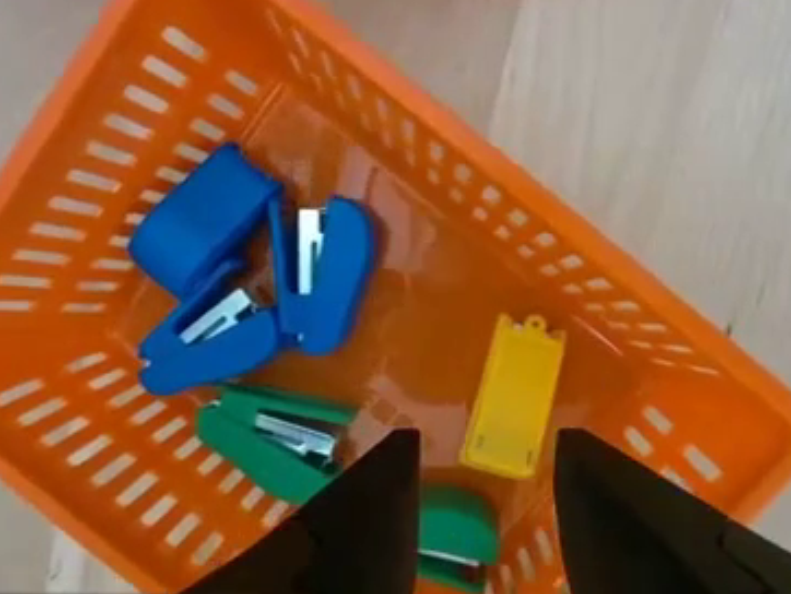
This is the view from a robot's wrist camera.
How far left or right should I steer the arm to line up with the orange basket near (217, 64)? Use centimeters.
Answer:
Left 5.6 cm.
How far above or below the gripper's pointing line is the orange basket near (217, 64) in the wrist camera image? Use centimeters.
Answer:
Up 5.9 cm.
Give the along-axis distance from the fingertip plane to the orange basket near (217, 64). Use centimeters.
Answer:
7.6 cm.
